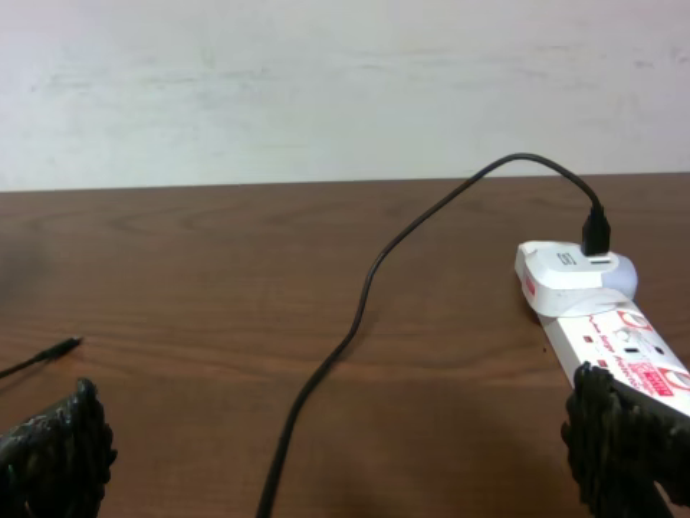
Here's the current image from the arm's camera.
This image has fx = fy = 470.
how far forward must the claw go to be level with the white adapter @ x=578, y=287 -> 203 mm.
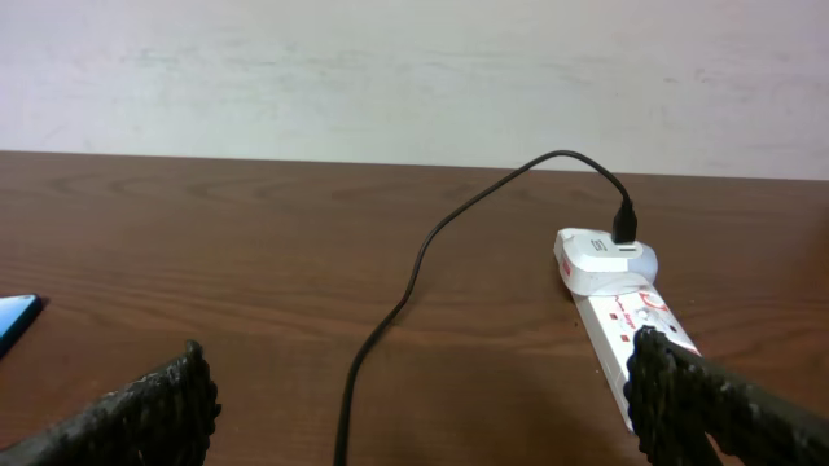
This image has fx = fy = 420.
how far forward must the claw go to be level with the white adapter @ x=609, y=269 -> 207 mm.
